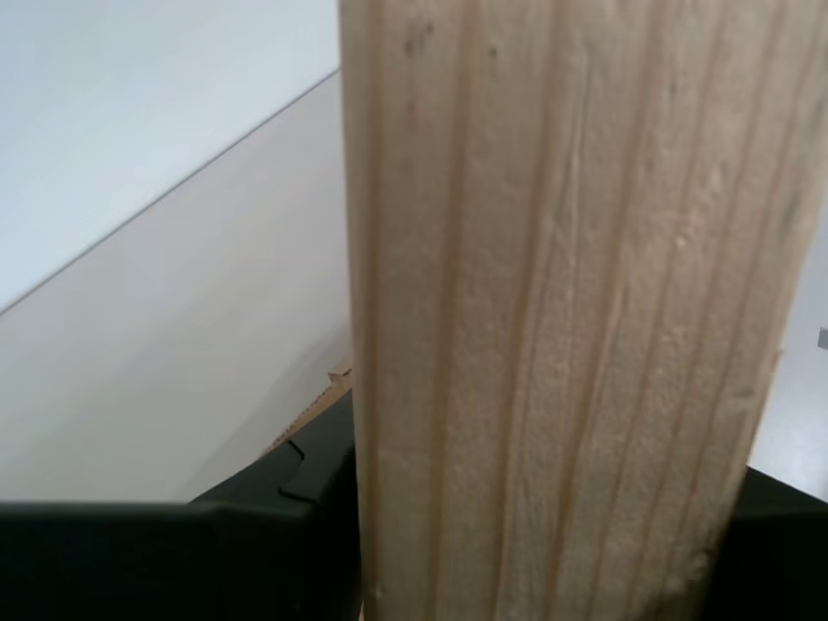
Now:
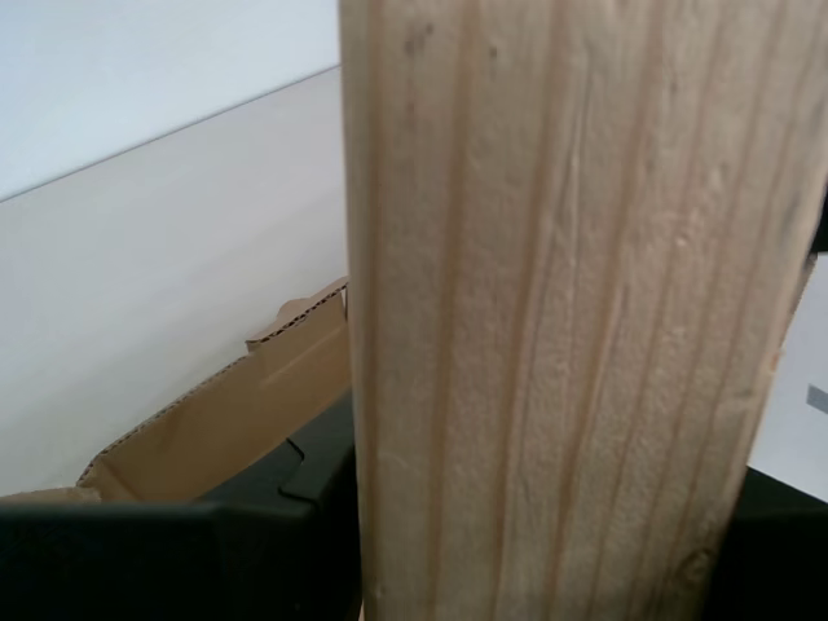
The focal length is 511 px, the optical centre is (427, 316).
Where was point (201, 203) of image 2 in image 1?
[245, 225]
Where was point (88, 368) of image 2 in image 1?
[187, 391]
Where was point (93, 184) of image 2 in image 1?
[149, 222]
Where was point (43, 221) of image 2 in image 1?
[117, 265]
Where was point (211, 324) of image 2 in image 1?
[278, 337]
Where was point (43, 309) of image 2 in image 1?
[138, 345]
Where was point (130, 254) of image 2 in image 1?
[195, 284]
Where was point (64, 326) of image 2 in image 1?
[158, 357]
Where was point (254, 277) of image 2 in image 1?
[305, 289]
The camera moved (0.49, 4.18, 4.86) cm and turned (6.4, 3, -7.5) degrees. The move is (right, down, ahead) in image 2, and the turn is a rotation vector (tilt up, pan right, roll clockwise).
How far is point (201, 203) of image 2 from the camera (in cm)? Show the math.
Same point in image 1: (245, 225)
Lens distortion: small
Corrected for the turn = (245, 225) rotated by (-6.4, -3, 7.5) degrees = (227, 257)
Parallax in y = 257 - 203 = 54 px
Pixels from centre = 257 - 316 = -59 px
Depth = (focal length × move down - pixels from centre × move ahead) / parallax = (511 × 4.18 - (-59) × 4.86) / 54 = (2135.98 - (-286.74)) / 54 = 2422.72 / 54 = 44.9 cm
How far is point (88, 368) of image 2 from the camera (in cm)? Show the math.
Same point in image 1: (187, 391)
Lens distortion: small
Corrected for the turn = (187, 391) rotated by (-6.4, -3, 7.5) degrees = (136, 418)
Parallax in y = 418 - 368 = 50 px
Pixels from centre = 418 - 316 = 102 px
Depth = (focal length × move down - pixels from centre × move ahead) / parallax = (511 × 4.18 - 102 × 4.86) / 50 = (2135.98 - 495.72) / 50 = 1640.26 / 50 = 32.8 cm
